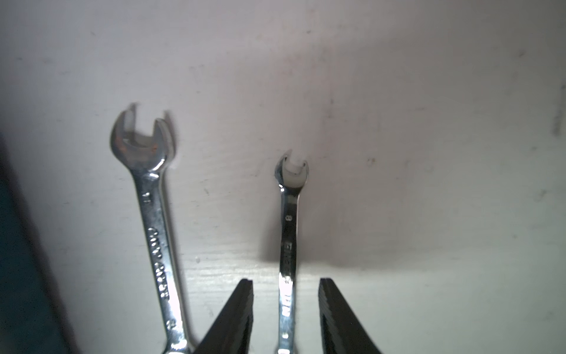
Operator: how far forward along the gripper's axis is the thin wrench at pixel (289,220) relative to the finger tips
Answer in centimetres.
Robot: Estimated 1.9 cm.
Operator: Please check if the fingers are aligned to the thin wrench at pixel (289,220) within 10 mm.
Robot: nope
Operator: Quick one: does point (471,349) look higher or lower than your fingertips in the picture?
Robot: Point (471,349) is lower in the picture.
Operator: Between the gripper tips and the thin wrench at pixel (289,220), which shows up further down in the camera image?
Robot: In the camera image, the gripper tips appear further down.
